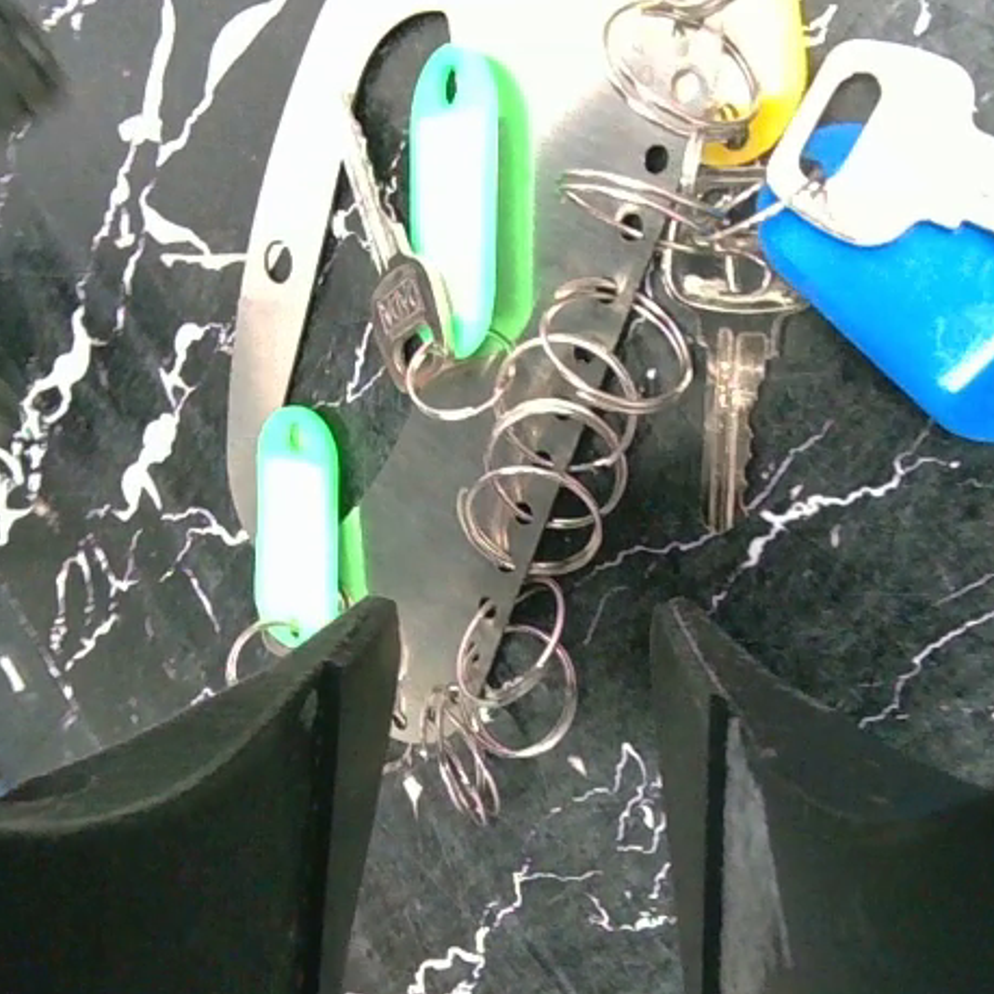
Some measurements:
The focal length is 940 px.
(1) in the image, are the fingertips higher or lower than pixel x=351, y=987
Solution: higher
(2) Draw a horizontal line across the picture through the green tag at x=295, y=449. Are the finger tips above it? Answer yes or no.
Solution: no
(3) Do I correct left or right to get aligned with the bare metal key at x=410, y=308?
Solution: left
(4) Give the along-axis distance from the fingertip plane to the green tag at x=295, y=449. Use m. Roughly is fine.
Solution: 0.05 m
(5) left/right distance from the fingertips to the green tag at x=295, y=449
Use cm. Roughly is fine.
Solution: left: 5 cm
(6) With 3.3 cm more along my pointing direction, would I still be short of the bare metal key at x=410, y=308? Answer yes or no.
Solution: yes
